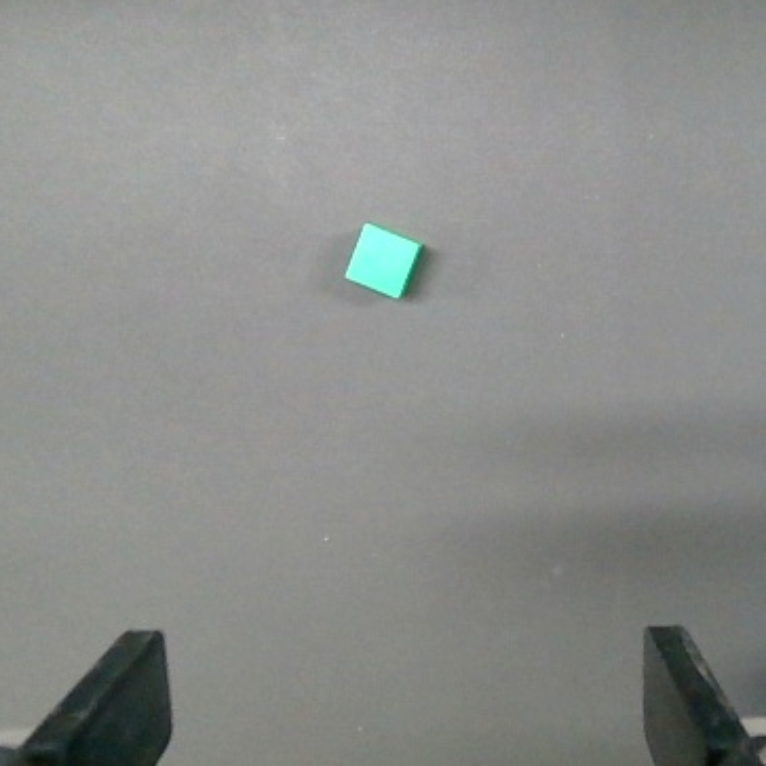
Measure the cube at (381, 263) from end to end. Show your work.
Actual size ≈ 3.7 cm
Opposite edges: (371, 289), (394, 232)
Apparent size = √((394 - 371)² + (289 - 232)²) = 61 px
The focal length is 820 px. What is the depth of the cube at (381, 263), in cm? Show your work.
Distance = focal length · actual size / apparent size = 820 · 3.7 / 61 = 49.7 cm
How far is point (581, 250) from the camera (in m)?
0.52
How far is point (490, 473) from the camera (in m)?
0.55
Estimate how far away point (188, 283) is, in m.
0.53
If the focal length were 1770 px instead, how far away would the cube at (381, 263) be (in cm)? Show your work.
Distance = focal length · actual size / apparent size = 1770 · 3.7 / 61 = 107.4 cm
